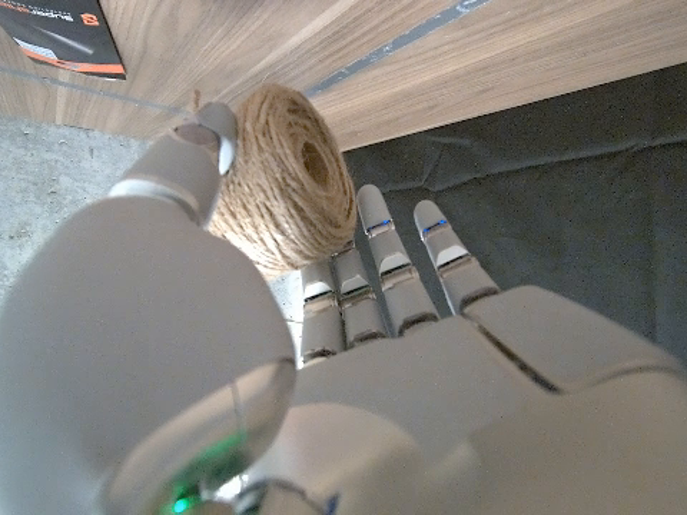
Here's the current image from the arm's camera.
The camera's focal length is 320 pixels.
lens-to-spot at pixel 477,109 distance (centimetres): 50.0
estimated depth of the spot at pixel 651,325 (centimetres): 39.0
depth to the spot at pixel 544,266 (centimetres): 47.3
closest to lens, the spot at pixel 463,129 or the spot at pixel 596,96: spot at pixel 596,96
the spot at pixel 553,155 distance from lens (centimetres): 45.9
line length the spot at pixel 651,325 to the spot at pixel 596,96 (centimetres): 26.3
